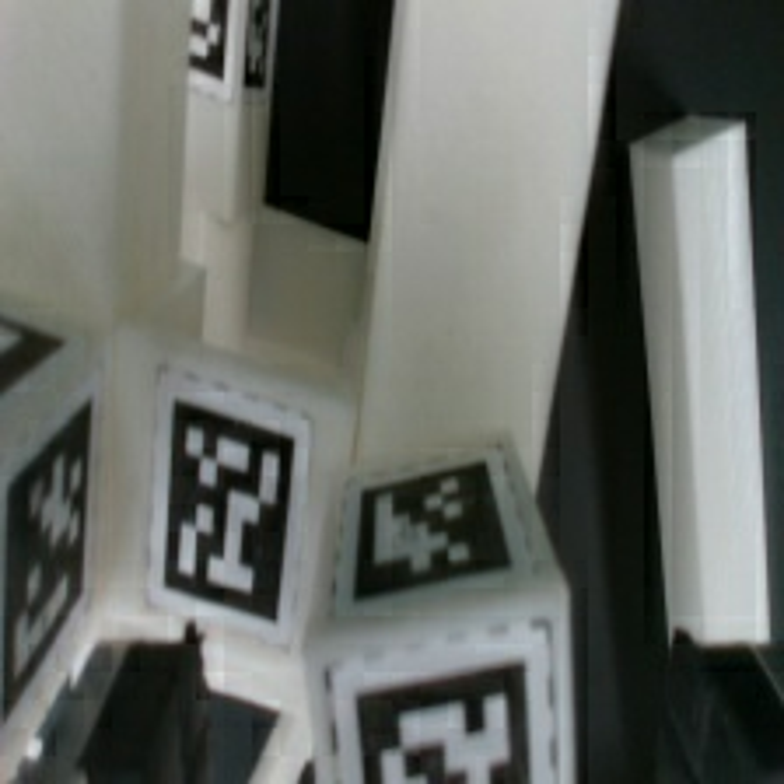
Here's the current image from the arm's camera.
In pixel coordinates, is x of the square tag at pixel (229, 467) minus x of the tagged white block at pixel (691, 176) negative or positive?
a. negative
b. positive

a

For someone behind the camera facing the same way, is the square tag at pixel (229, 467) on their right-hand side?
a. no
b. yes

a

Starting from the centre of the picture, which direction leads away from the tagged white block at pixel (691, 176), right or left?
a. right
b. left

b

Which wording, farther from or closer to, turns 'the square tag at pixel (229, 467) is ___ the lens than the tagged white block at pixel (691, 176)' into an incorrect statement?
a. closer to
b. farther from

b

